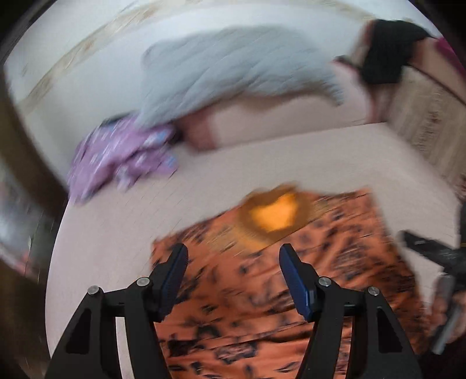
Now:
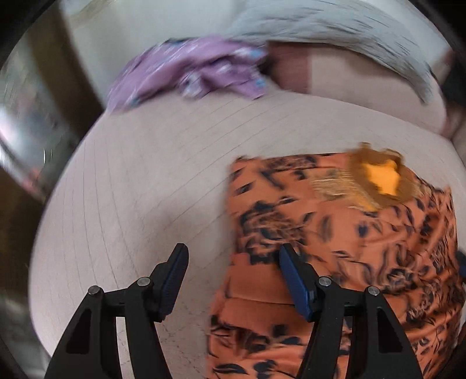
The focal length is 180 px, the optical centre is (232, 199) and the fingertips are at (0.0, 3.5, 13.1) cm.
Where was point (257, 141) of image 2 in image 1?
[174, 215]
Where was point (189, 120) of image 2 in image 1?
[127, 208]
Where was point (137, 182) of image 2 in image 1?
[105, 263]
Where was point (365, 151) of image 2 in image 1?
[253, 199]
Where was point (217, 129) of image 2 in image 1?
[147, 212]
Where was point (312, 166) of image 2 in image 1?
[208, 228]
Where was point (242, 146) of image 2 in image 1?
[164, 222]
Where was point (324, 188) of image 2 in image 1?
[217, 243]
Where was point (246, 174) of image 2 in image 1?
[157, 252]
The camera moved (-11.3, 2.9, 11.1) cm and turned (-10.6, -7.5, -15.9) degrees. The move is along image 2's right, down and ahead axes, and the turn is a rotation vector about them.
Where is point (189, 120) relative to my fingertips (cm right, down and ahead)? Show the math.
In image 1: (127, 208)
Lens distortion: too large to triangulate
Depth by eye: about 30.1 cm
Right of the camera: about -7.9 cm
Down from the camera: about -14.6 cm
From the fingertips = (right, down, depth) - fingertips = (-7.9, -14.6, 30.1) - (0.0, 3.5, 13.1) = (-7.9, -18.1, 17.0) cm
Between the fingers? no
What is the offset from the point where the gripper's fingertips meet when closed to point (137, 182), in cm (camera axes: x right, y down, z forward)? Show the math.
In image 1: (105, 263)
Lens distortion: too large to triangulate
Depth by eye: about 23.4 cm
Right of the camera: about -13.8 cm
Down from the camera: about -2.5 cm
From the fingertips = (right, down, depth) - fingertips = (-13.8, -2.5, 23.4) - (0.0, 3.5, 13.1) = (-13.8, -6.0, 10.3) cm
Between the fingers? no
